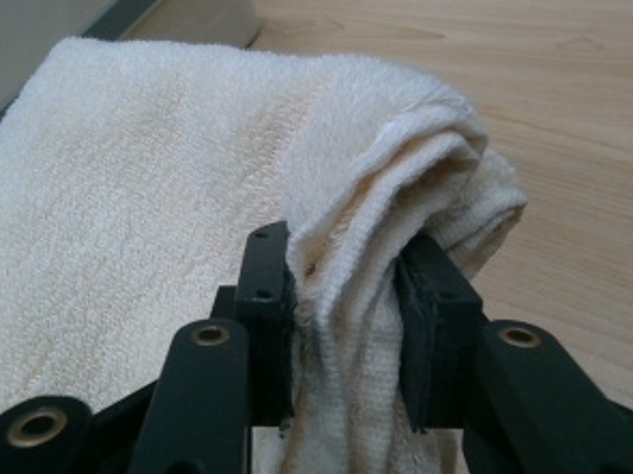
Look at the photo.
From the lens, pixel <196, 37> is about 28.8 cm away.
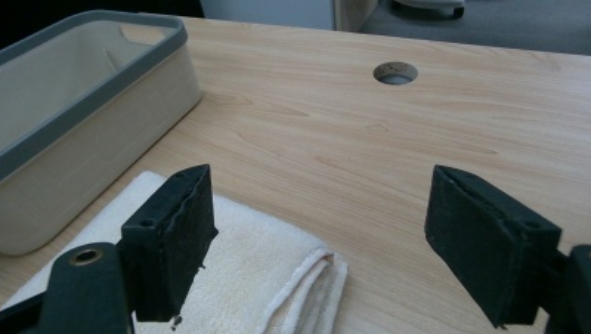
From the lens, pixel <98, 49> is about 42.0 cm away.
